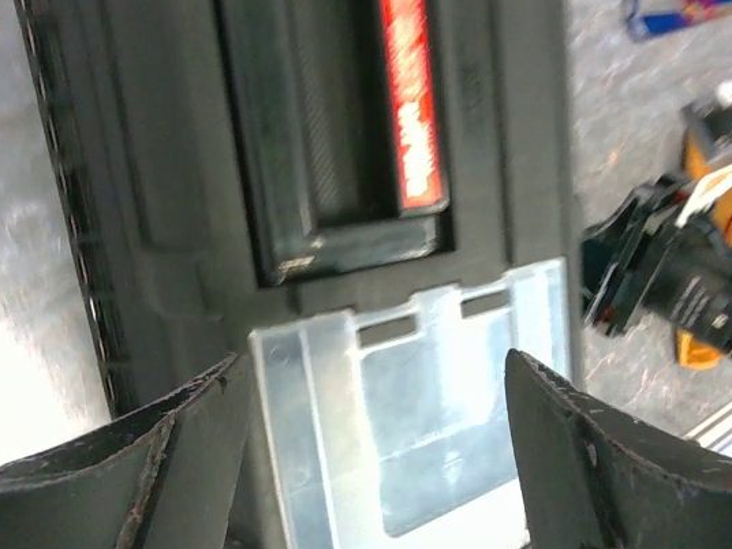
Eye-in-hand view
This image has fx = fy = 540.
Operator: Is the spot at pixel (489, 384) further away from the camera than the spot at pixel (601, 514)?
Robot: Yes.
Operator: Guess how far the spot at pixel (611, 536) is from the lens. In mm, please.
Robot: About 79mm.
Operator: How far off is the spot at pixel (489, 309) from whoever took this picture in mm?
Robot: About 214mm.
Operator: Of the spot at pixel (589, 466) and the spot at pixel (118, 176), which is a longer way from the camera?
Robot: The spot at pixel (118, 176).
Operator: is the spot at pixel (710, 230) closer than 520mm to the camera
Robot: Yes.
